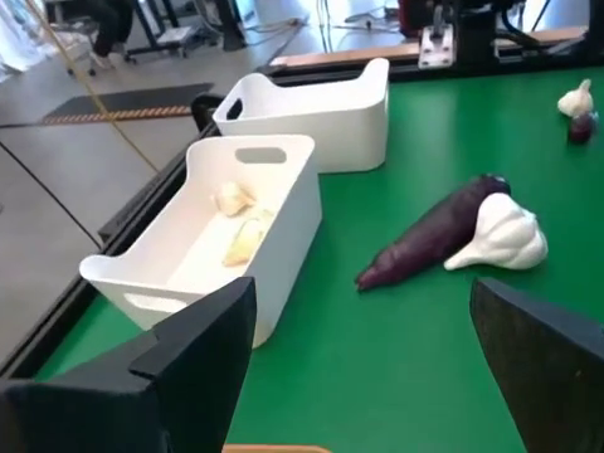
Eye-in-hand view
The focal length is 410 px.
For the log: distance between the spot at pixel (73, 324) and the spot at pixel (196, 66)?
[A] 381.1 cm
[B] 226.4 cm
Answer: A
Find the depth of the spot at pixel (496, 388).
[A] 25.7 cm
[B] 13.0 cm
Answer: A
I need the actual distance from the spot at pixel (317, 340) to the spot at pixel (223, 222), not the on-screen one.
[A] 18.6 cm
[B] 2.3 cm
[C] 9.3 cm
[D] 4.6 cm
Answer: A
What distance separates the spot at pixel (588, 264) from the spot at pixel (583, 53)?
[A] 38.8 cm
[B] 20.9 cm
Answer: A
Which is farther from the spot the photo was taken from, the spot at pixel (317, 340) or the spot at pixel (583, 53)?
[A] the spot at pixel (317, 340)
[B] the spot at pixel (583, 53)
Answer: B
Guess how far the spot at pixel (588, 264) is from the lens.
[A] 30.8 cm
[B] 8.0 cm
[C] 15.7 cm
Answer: A
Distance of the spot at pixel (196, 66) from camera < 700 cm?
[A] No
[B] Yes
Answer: B
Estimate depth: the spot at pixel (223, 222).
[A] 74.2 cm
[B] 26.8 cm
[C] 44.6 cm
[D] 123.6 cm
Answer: C
